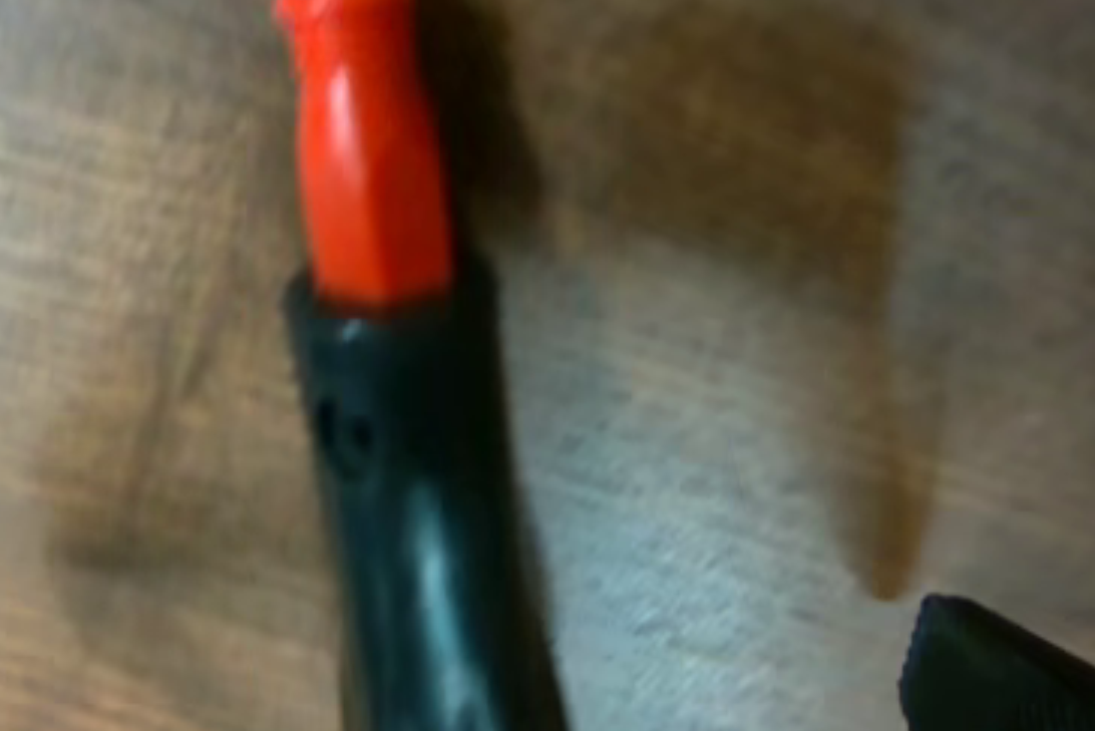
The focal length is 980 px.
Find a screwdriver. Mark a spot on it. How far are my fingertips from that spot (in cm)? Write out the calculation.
Where the fingertips would meet: at (428, 638), depth ≈ 9.5 cm
Screwdriver: at (449, 699), depth ≈ 8.8 cm
Forward = object depth − fingertip depth = 8.8 − 9.5 = -0.7 cm
Right of the fingertips ≈ 0.2 cm
Down from the fingertips ≈ 0.3 cm
Distance = √(forward² + right² + down²) = √((-0.7)² + 0.2² + 0.3²) = 0.8 cm
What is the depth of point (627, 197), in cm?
8.6
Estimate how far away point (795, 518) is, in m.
0.10
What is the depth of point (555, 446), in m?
0.10
